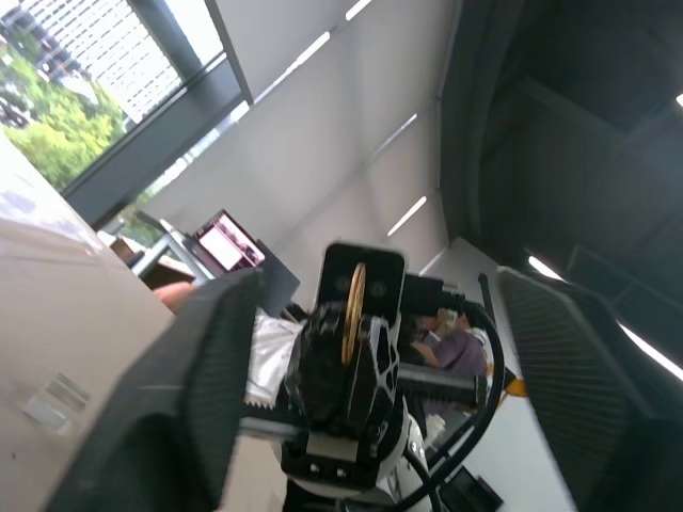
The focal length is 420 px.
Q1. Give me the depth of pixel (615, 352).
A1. Approximately 67 millimeters

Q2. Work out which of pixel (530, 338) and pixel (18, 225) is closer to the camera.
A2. Pixel (530, 338)

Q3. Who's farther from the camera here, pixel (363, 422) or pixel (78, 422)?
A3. Pixel (78, 422)

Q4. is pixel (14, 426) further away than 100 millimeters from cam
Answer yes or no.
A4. Yes

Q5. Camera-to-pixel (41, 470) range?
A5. Approximately 244 millimeters

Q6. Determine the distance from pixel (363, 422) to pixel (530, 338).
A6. Approximately 75 millimeters

